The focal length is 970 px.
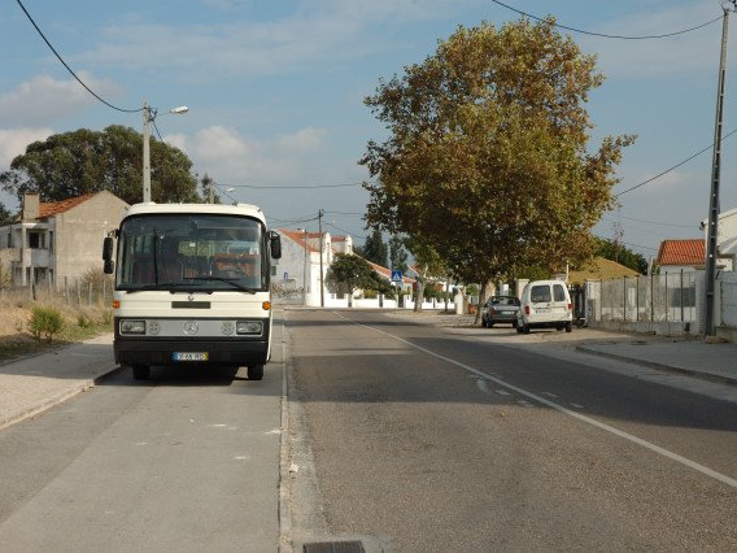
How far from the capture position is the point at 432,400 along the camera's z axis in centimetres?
1391

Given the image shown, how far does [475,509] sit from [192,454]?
3.36 meters

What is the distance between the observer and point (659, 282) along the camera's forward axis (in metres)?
32.1

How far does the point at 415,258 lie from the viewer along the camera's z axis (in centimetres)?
6968

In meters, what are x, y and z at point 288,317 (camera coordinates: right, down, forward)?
(-4.74, 2.43, 57.50)

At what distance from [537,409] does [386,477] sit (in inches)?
193

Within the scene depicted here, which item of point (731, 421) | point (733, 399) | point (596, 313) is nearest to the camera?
point (731, 421)

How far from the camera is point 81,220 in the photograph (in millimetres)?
71970

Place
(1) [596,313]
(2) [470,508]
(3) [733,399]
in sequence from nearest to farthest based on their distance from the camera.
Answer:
1. (2) [470,508]
2. (3) [733,399]
3. (1) [596,313]

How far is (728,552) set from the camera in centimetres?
600

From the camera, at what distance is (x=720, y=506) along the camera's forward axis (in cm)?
722

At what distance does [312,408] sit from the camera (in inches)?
523

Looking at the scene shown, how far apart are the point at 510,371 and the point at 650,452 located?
30.7 feet

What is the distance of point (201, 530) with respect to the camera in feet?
21.6

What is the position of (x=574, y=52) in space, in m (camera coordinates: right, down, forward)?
(9.73, -10.59, 46.01)

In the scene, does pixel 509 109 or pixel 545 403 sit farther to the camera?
pixel 509 109

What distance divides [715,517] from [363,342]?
73.5 ft

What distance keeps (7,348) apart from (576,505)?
17.2 m

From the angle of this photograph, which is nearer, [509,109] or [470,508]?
[470,508]

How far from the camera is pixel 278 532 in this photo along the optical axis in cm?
654

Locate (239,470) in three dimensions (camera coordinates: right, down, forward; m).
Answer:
(-1.16, 1.74, 8.68)

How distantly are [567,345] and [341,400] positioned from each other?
16.4m
